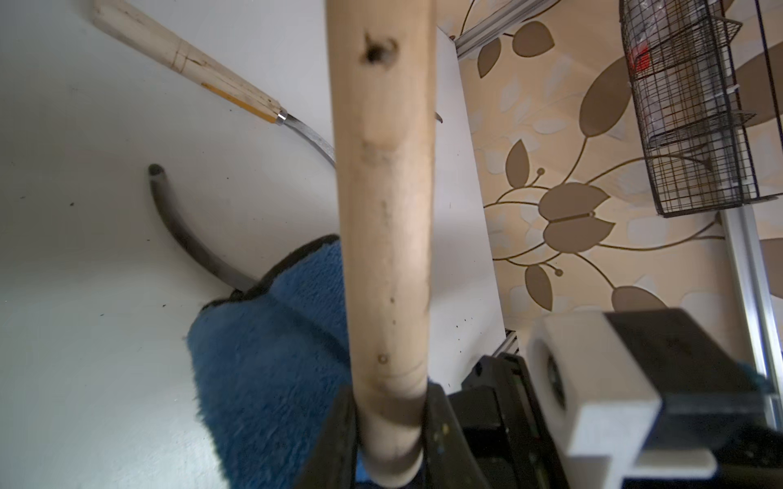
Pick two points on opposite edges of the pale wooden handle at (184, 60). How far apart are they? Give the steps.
True span ≈ 2.3 cm
Edge pixels: (178, 72), (193, 46)
Apparent span = √((193 - 178)² + (72 - 46)²) = 30 px
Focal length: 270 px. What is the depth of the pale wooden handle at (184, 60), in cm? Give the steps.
Distance from the camera = focal length · true span / apparent span = 270 · 2.3 / 30 = 20.7 cm
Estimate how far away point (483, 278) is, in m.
0.622
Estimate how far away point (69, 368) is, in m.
0.162
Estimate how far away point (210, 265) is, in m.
0.222
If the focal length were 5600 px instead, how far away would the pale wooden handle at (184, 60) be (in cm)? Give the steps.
Distance from the camera = focal length · true span / apparent span = 5600 · 2.3 / 30 = 429.3 cm
